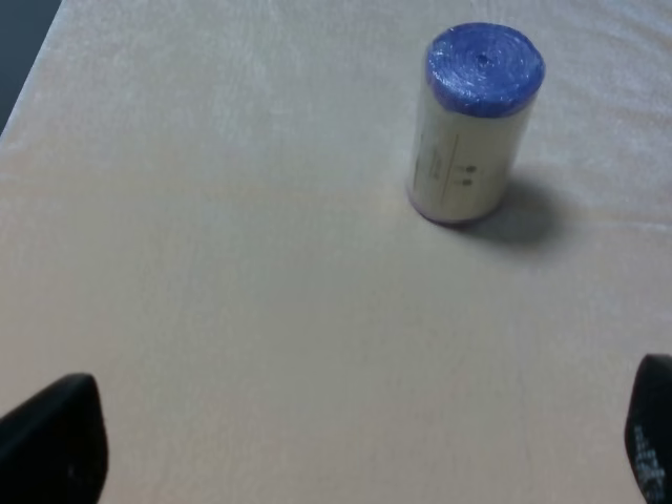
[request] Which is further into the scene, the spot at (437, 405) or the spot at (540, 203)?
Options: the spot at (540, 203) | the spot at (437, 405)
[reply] the spot at (540, 203)
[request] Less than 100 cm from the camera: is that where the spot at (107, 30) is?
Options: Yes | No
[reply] Yes
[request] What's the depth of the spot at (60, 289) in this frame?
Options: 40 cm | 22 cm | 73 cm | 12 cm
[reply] 40 cm
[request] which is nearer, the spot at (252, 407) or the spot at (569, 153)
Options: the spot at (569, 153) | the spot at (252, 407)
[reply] the spot at (252, 407)
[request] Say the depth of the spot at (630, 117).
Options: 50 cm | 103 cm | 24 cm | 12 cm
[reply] 50 cm
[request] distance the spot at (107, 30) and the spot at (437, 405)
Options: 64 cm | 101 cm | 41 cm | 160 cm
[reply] 41 cm
